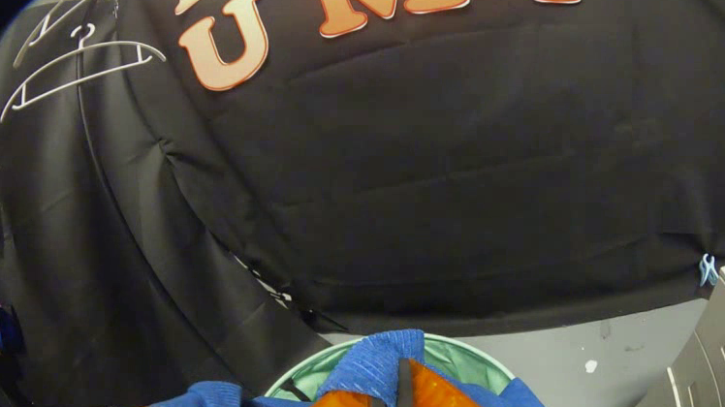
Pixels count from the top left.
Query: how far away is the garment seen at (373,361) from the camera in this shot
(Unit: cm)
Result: 12.4 cm
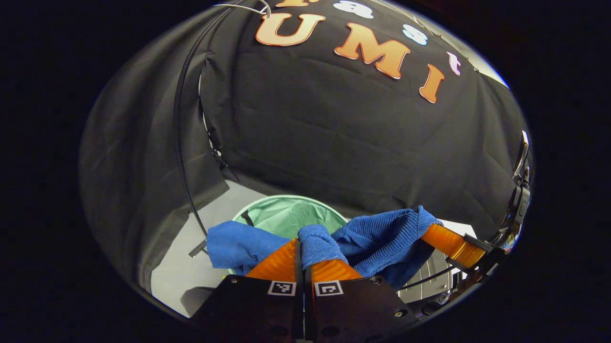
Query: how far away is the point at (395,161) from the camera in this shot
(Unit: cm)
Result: 74.3 cm
